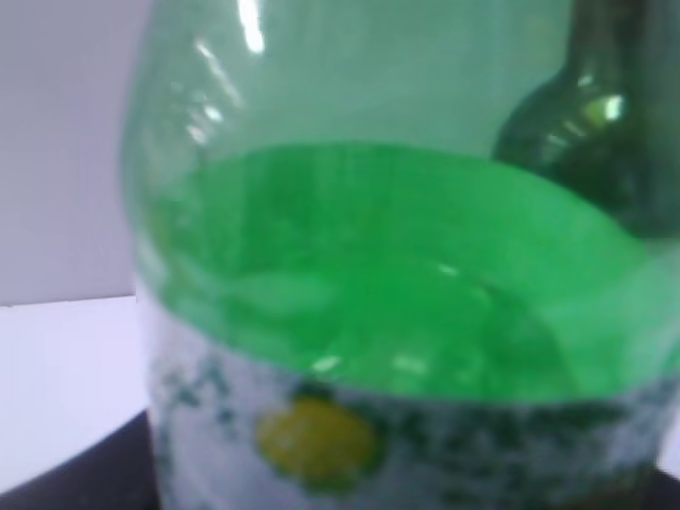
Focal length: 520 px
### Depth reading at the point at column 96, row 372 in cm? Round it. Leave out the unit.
26

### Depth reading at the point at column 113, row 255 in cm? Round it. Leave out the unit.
33

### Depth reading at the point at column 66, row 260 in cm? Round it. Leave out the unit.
32

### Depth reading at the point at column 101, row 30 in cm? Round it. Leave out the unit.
27

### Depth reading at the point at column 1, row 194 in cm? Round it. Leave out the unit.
30

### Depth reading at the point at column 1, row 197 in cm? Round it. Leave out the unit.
30

